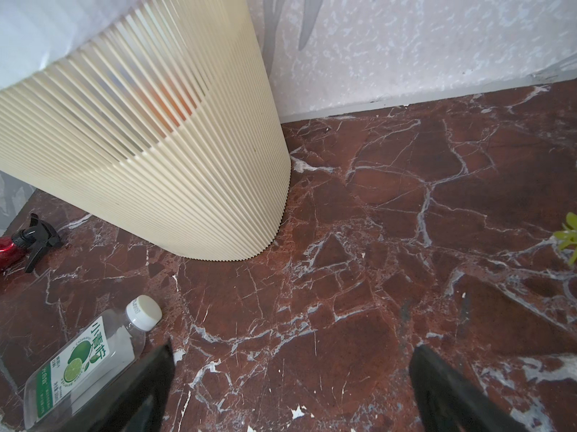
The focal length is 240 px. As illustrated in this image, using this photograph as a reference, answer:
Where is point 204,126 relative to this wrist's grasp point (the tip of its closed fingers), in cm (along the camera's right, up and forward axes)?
(-6.0, 11.2, 8.4)

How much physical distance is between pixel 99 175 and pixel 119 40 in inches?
3.48

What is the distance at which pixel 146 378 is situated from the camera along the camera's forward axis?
0.253ft

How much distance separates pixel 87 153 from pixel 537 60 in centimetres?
55.2

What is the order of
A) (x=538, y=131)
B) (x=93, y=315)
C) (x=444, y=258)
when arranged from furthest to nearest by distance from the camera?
(x=93, y=315)
(x=538, y=131)
(x=444, y=258)

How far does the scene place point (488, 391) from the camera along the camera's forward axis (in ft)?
0.67

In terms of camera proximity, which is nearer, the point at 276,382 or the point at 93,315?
the point at 276,382

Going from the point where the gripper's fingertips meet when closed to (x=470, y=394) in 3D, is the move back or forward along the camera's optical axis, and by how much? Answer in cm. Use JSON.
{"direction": "back", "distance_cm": 2.7}

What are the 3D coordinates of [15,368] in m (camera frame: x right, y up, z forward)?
(-0.399, -0.208, 0.354)

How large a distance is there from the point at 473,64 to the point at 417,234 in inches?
11.07

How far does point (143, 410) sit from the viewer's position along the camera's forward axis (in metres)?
0.08

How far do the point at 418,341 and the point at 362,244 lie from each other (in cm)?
10.7

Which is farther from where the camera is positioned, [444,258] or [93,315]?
[93,315]

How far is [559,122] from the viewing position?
0.980ft

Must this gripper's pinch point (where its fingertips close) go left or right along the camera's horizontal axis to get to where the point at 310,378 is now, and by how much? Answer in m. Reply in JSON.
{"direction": "right", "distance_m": 0.023}

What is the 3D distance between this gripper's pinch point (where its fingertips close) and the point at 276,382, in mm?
193

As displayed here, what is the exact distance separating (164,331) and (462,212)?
1.273 feet

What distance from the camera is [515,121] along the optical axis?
31.6 cm

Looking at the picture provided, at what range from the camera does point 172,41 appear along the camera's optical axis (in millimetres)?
141

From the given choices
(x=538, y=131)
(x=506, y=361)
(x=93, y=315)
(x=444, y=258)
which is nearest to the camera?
(x=506, y=361)

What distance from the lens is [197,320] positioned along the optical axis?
1.013ft

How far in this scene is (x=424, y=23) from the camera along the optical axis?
337 millimetres

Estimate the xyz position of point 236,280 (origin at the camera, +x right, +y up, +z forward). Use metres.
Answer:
(-0.068, -0.080, 0.320)

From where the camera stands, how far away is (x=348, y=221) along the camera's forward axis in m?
0.32

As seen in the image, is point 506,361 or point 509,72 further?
point 509,72

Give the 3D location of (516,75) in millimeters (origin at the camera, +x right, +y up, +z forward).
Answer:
(345, 200, 370)

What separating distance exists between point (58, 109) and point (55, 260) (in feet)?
1.51
